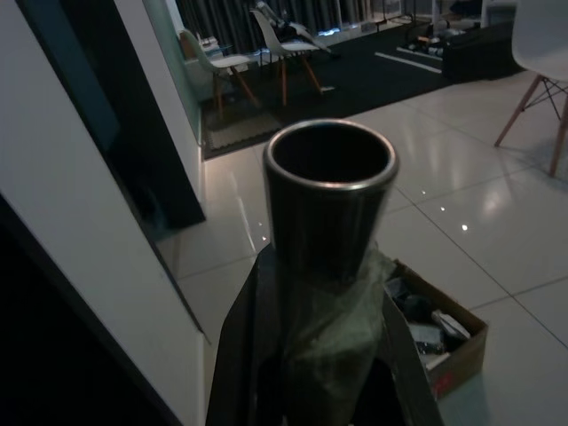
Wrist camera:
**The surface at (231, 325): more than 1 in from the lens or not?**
Yes

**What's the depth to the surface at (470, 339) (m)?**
0.777 m

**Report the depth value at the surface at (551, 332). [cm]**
93.3 cm

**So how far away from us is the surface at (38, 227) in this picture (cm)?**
48.7 cm

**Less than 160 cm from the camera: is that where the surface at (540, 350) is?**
Yes

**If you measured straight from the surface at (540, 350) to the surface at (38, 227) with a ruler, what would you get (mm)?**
1128 mm

